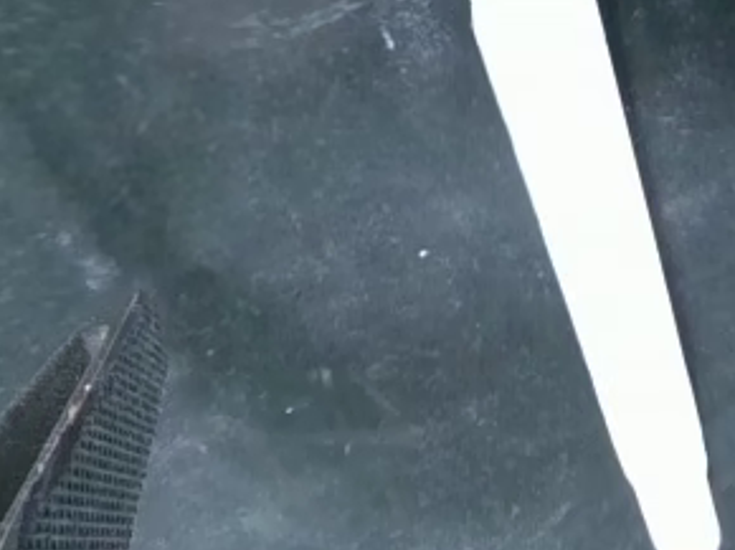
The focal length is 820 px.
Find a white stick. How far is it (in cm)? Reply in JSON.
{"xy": [581, 214], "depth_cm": 12.7}
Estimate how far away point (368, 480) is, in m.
0.154
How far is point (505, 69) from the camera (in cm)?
11.1
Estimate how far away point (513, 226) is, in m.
0.126
